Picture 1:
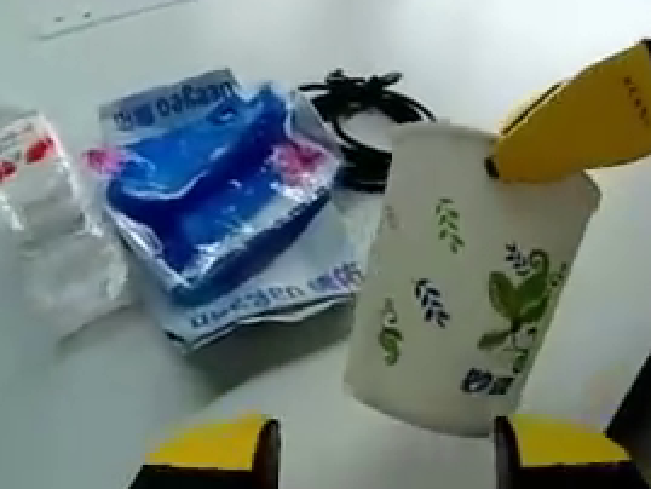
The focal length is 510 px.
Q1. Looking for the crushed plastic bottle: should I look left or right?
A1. Left

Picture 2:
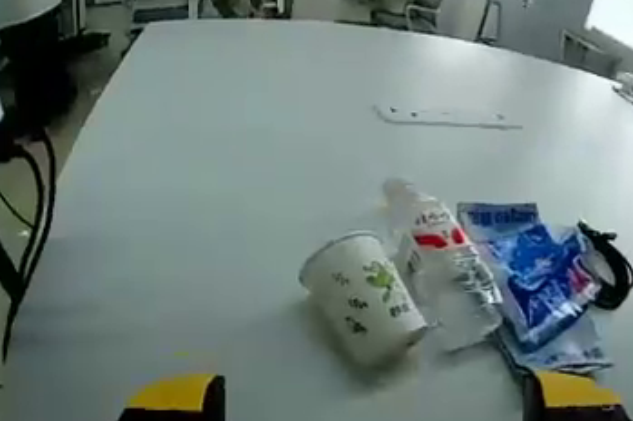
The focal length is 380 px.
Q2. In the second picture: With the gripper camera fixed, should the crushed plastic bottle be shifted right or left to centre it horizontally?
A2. Left

